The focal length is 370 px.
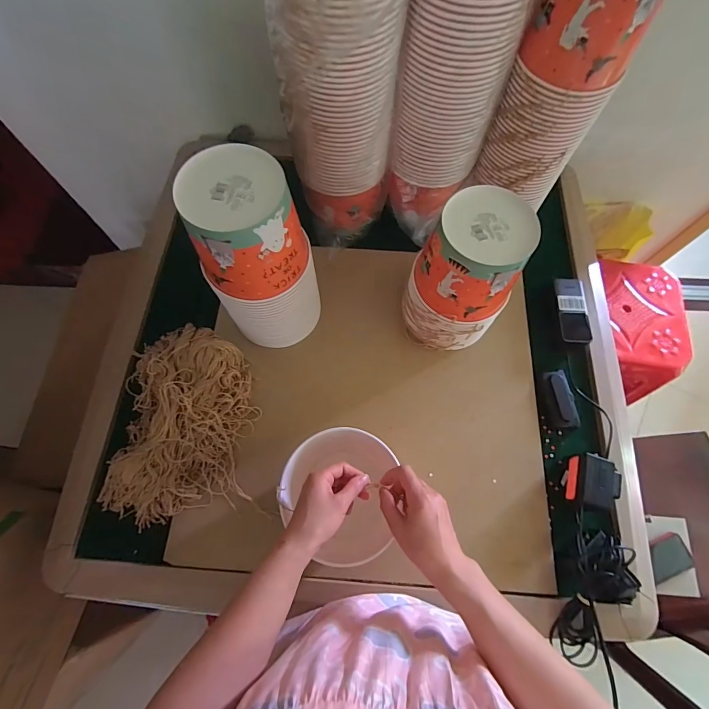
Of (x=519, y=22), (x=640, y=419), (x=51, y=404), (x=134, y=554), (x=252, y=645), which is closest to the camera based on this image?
(x=252, y=645)

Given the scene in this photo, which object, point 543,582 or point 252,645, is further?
point 543,582

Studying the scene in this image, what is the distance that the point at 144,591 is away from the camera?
0.563 meters

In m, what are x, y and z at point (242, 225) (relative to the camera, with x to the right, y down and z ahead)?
(-0.124, -0.144, 0.411)

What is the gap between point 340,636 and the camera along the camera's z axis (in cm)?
37.2

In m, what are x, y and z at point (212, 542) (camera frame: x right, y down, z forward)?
(-0.223, 0.294, 0.579)

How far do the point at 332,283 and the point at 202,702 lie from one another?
606 millimetres

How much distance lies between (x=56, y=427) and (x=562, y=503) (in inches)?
44.28

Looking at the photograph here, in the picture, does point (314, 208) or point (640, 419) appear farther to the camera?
point (640, 419)

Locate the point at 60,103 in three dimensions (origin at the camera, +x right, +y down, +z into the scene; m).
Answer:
(-0.753, -0.642, 0.945)

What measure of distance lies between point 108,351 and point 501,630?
718 millimetres

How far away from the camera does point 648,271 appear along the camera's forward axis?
3.147 ft

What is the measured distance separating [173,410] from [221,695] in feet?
1.238

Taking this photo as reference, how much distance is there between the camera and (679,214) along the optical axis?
44.42 inches

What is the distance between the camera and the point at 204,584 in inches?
22.28

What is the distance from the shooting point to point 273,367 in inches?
26.62

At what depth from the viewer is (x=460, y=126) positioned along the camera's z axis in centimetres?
57.0

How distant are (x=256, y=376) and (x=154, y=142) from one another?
91.4 cm

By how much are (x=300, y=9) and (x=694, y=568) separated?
1266mm

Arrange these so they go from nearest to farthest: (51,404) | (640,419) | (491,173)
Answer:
(491,173) < (51,404) < (640,419)

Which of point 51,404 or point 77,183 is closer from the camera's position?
point 51,404

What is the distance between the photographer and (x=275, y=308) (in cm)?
55.6

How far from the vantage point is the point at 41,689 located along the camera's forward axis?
2.381 feet
